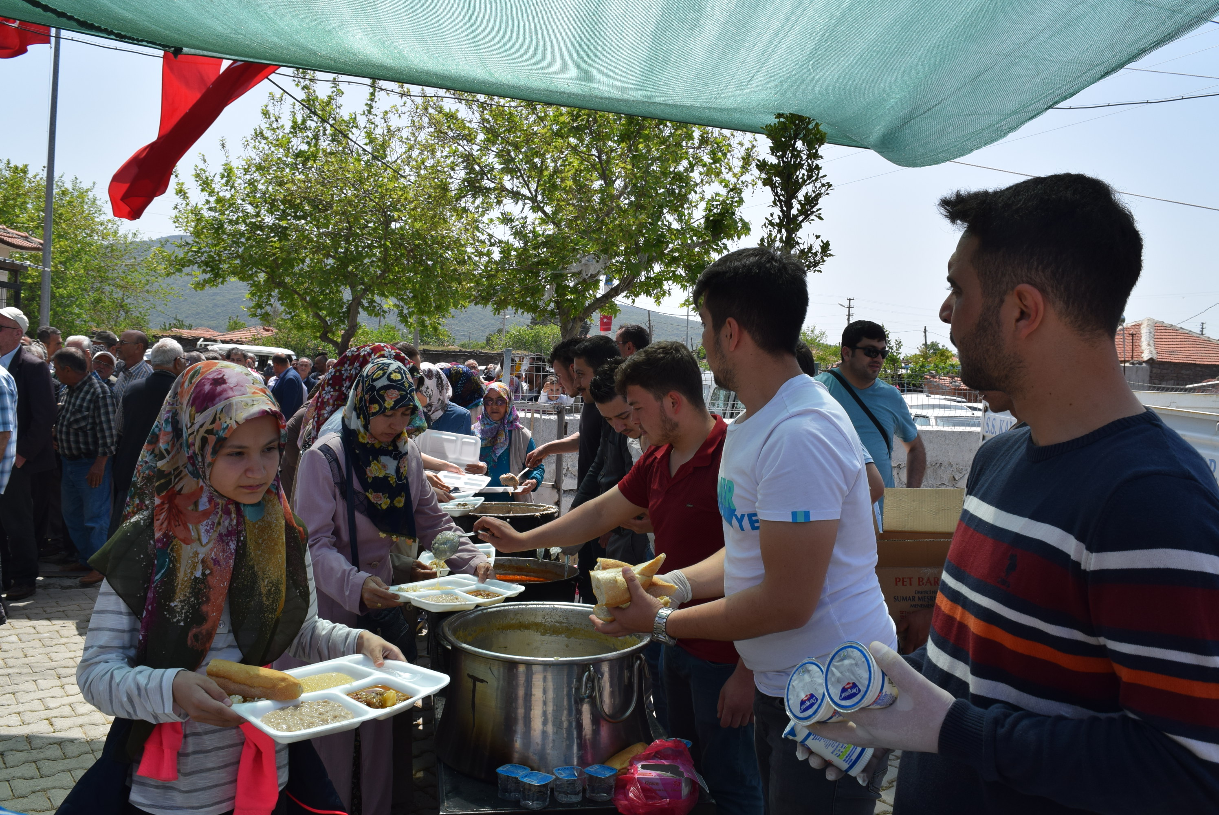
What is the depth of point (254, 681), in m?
1.893
